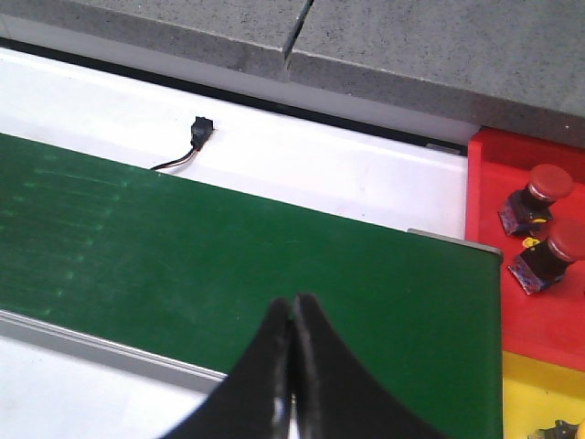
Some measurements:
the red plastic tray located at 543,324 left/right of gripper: right
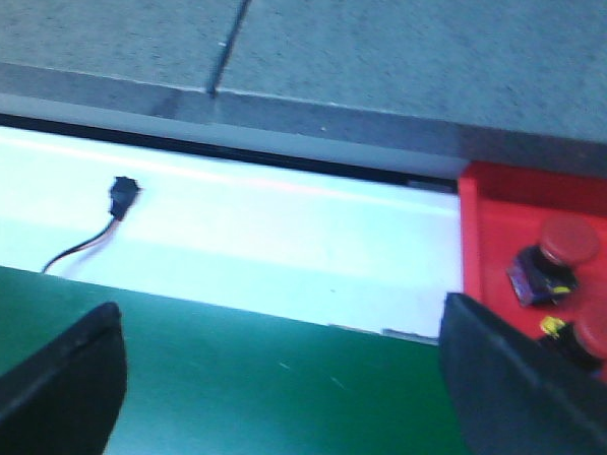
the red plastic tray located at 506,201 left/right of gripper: right
